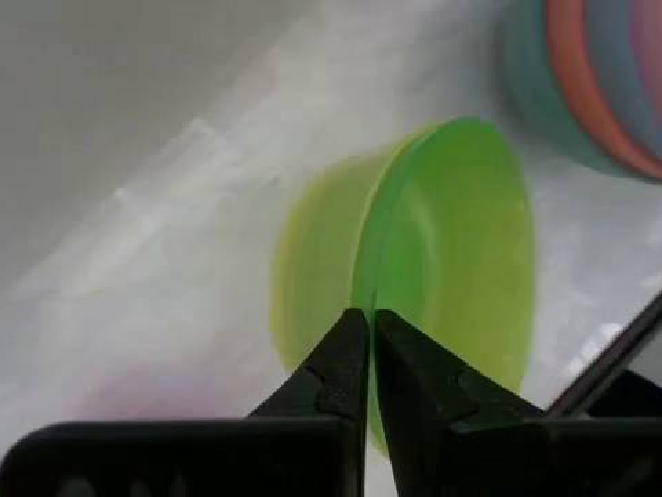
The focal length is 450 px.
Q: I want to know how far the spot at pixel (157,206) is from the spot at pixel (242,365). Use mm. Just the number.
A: 98
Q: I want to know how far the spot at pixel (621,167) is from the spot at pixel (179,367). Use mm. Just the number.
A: 238
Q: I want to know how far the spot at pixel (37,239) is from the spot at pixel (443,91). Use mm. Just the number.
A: 230
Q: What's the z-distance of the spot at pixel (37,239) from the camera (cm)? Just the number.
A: 22.1
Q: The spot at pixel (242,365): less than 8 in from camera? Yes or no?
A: No.
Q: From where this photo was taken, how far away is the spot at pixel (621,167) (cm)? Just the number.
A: 19.4
